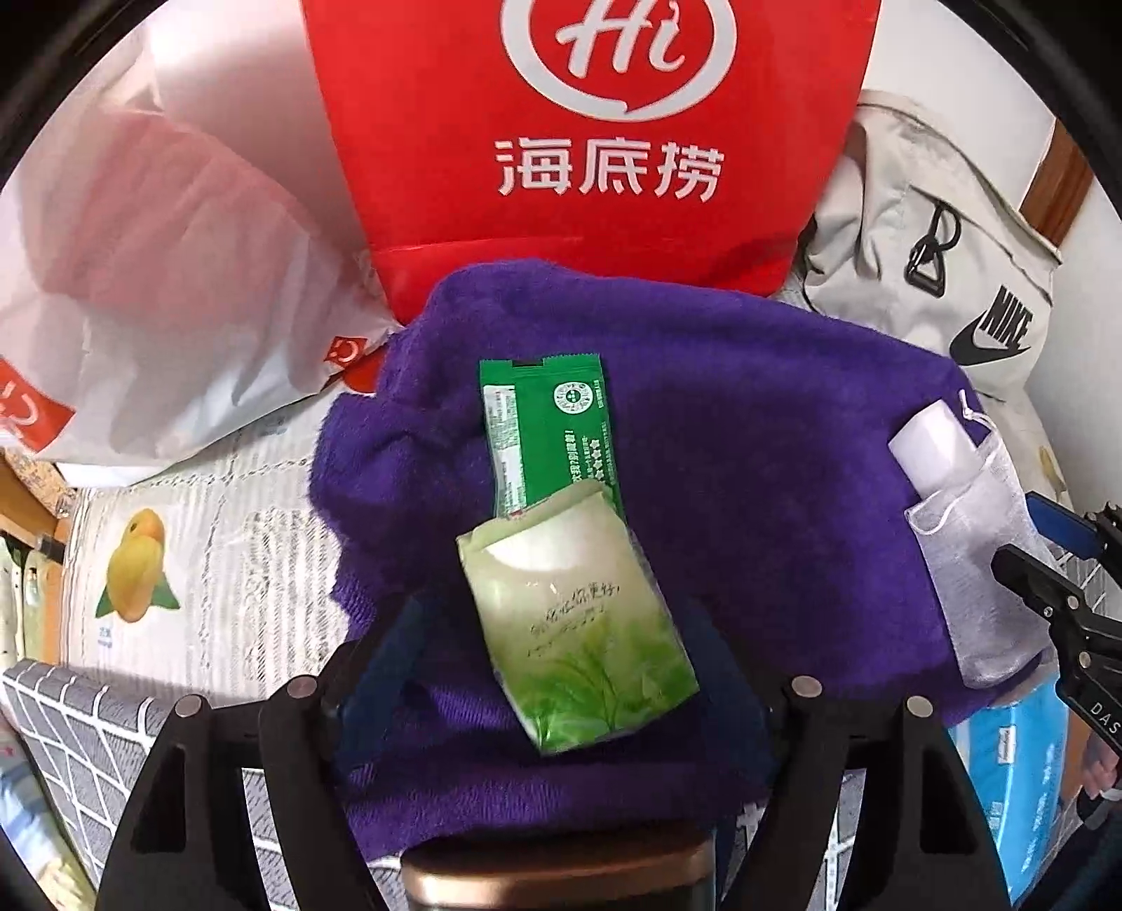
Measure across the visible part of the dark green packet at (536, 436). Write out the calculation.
Actual span ≈ 5.2 cm
Edges: (488, 443), (610, 427)
Span in pixels = √((610 − 488)² + (443 − 427)²) = 123 px
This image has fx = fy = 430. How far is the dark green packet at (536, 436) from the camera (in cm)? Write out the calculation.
Distance from the camera = focal length × actual span / span in pixels = 430 × 5.2 / 123 = 18.2 cm
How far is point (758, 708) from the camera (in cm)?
6.7
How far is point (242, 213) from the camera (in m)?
0.113
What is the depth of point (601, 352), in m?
0.196
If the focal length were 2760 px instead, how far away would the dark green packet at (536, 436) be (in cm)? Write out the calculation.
Distance from the camera = focal length × actual span / span in pixels = 2760 × 5.2 / 123 = 116.7 cm
